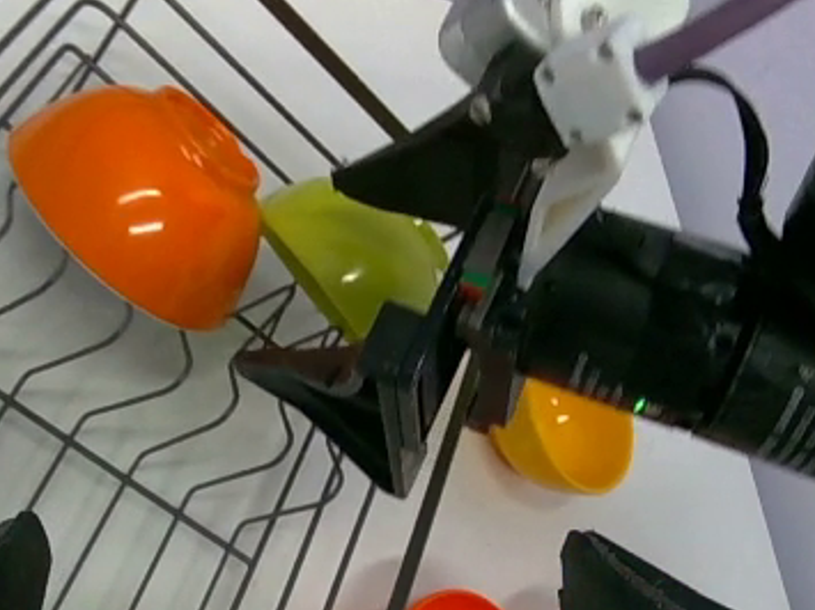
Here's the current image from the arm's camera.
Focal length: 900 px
### one word, left or right: which side of the orange bowl at (x=138, y=180) is the lime green bowl at (x=356, y=255) on in the picture?
Right.

### Moving 460 millimeters along the pointing direction, do the gripper's fingertips overshoot the lime green bowl at (x=356, y=255)? Write 1 for yes and 0 for no.
1

### If the gripper were moved 400 millimeters forward, would its fingertips pass beyond the orange bowl at (x=138, y=180)? Write 1 for yes and 0 for no.
1

